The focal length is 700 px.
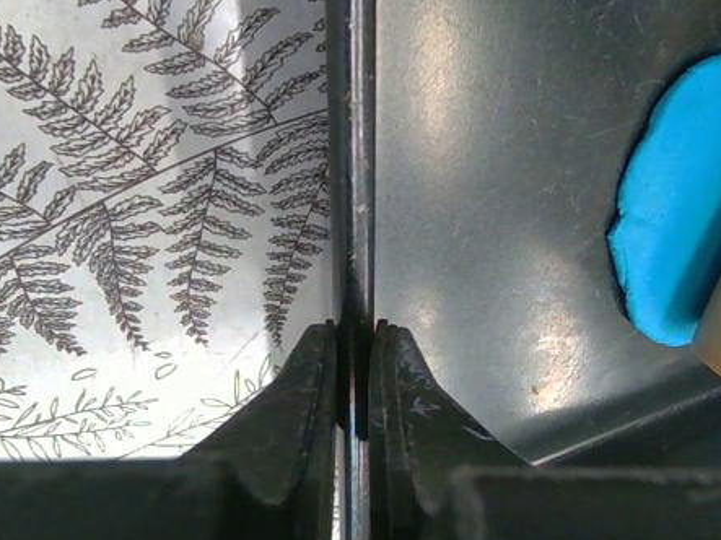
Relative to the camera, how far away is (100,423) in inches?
6.17

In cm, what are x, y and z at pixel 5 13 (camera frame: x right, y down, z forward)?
(-5.6, -4.1, 11.0)

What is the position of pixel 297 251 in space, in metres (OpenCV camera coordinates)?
(-0.014, -0.004, 0.155)

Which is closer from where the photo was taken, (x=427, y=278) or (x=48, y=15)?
(x=48, y=15)

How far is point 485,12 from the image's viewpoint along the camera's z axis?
14.1 centimetres

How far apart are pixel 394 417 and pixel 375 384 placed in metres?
0.017

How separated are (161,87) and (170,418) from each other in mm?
78

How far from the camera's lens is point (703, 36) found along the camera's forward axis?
0.167 m

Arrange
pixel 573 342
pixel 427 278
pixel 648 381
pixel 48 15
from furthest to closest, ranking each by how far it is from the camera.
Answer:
pixel 648 381
pixel 573 342
pixel 427 278
pixel 48 15

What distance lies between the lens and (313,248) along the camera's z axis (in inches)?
6.15

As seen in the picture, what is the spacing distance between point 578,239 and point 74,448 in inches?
5.25

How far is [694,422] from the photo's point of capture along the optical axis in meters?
0.243

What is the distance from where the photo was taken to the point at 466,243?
170 mm

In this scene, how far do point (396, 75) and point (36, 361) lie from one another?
0.306 feet

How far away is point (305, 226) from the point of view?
0.152 m

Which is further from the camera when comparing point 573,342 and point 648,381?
point 648,381

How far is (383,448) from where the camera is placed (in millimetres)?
83

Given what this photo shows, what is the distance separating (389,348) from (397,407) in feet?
0.091

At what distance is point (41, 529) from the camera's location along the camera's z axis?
0.032 metres

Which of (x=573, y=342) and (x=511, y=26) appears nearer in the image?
(x=511, y=26)

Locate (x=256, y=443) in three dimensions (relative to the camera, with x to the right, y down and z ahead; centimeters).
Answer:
(-1.2, 2.0, 8.3)

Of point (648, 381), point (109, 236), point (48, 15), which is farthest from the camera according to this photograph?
point (648, 381)

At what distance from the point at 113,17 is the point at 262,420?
0.073 meters
